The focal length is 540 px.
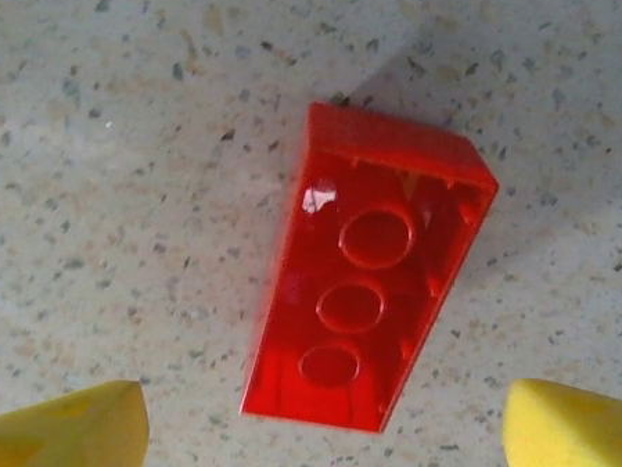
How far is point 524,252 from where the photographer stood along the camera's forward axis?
0.403 feet

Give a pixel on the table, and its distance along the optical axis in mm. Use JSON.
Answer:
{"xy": [79, 76], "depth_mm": 100}

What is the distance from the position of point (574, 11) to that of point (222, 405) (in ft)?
0.411

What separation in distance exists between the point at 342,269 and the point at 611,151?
0.062 metres

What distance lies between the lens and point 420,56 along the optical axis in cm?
9.8

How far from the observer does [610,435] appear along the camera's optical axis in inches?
2.74

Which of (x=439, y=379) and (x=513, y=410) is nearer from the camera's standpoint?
(x=513, y=410)

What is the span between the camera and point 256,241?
12.1 cm

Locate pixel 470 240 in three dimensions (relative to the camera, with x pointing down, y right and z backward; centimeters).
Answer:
(0.1, 2.7, -9.3)

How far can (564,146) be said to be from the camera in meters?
0.108

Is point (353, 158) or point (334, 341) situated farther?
point (334, 341)

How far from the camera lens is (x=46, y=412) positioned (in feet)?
0.259

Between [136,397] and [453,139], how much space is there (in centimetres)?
7.2

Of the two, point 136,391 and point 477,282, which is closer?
point 136,391

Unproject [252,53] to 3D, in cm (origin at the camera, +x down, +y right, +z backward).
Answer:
(-3.3, -1.1, -9.8)

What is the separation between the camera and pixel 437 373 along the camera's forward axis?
14.4 centimetres

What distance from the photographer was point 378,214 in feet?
0.300
